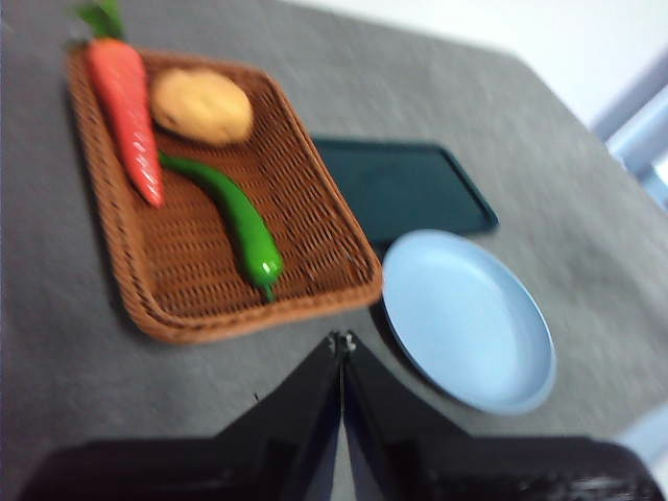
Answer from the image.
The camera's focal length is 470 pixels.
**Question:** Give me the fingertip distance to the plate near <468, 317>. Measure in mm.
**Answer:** 391 millimeters.

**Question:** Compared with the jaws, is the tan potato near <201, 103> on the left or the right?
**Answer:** Left for the tan potato near <201, 103>.

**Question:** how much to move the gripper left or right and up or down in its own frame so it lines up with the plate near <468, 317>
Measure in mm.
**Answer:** The sideways and vertical offset from the gripper's axis to the plate near <468, 317> is 129 millimeters to the right and 165 millimeters down.

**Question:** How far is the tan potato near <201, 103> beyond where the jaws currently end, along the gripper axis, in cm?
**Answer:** I'd say 33 centimeters.

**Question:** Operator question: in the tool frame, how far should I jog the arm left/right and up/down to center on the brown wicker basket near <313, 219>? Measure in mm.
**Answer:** The alignment correction needed for the brown wicker basket near <313, 219> in the gripper frame is 27 millimeters to the left and 53 millimeters down.

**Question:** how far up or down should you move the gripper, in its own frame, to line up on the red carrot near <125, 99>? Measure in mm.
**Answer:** The gripper's vertical error to the red carrot near <125, 99>, expressed in its own frame, is 52 millimeters up.

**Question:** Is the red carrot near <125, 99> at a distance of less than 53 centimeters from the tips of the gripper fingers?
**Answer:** yes

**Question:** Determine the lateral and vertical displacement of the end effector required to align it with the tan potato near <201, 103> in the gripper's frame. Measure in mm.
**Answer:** To line the gripper up with the tan potato near <201, 103> in its own frame, it should move 123 millimeters to the left and 46 millimeters up.

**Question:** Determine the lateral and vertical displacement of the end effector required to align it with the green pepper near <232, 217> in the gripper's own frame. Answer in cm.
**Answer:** The alignment correction needed for the green pepper near <232, 217> in the gripper frame is 9 centimeters to the left and 4 centimeters down.

